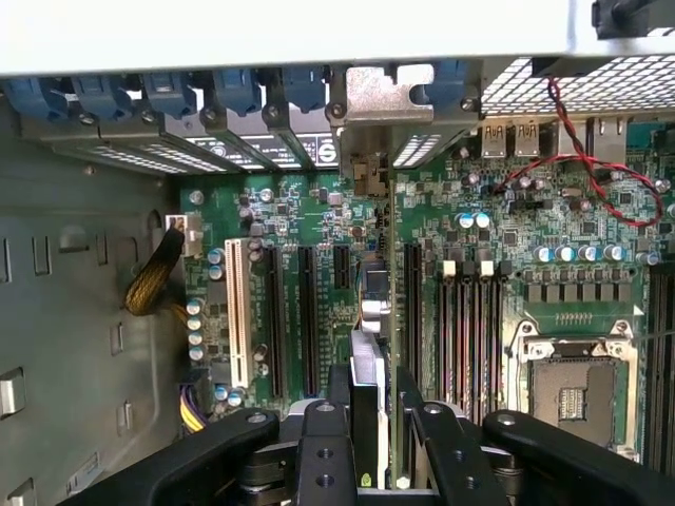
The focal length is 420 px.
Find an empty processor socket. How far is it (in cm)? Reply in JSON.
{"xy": [575, 391], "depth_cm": 24.5}
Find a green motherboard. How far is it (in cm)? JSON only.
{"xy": [315, 210], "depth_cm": 24.4}
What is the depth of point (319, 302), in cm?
24.7
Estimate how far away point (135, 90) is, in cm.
12.9
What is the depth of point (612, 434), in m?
0.246
